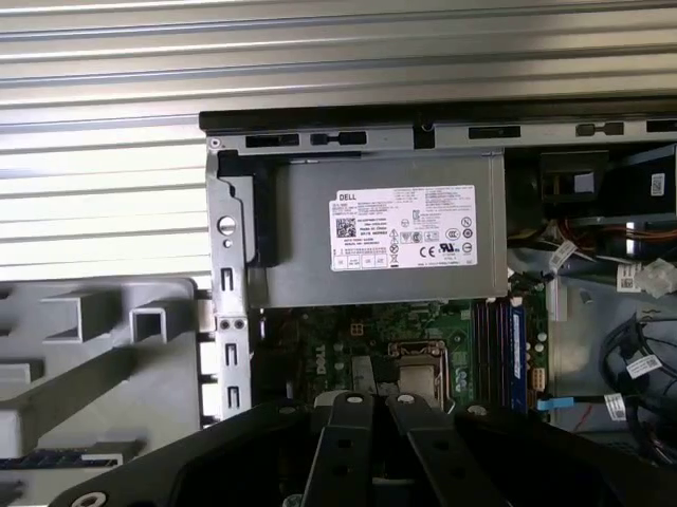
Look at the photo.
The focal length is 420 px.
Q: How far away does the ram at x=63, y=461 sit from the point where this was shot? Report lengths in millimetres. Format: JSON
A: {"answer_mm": 365}
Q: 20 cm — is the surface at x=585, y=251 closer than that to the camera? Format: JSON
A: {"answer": false}
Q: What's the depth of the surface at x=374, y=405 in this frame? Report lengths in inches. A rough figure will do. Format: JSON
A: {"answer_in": 5}
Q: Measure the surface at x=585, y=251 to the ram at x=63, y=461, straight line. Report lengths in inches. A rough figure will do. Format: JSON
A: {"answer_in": 19}
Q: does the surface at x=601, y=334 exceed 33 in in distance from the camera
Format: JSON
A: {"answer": false}
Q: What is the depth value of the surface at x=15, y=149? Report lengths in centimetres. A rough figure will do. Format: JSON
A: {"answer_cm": 37}
